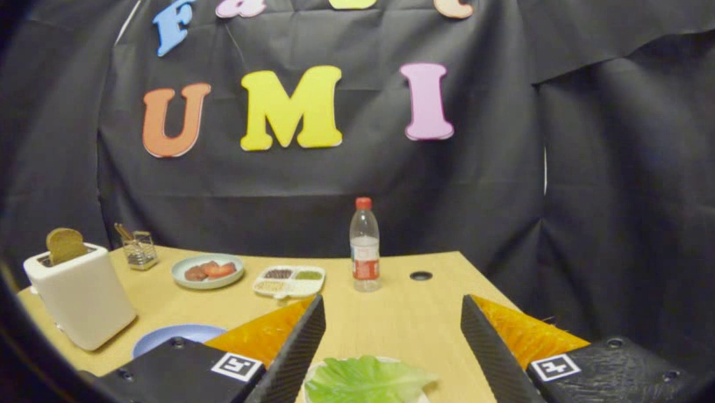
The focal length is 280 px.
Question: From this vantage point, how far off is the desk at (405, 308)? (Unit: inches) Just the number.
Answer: 19.7

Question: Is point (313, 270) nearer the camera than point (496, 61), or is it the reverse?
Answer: point (313, 270)

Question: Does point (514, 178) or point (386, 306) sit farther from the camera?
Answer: point (514, 178)

